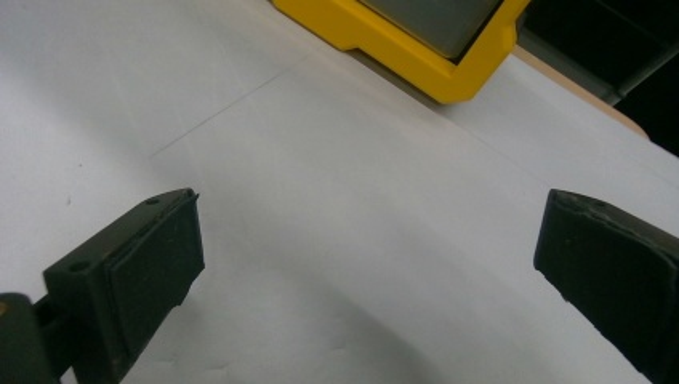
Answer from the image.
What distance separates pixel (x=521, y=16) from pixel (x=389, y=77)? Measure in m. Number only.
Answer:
0.072
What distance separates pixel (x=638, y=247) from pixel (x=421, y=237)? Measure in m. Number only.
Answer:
0.082
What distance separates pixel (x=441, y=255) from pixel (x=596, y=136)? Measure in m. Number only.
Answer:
0.202
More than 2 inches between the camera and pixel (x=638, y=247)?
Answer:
Yes.
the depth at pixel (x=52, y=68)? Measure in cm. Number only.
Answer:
13.0
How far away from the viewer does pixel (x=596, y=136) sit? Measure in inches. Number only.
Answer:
10.2
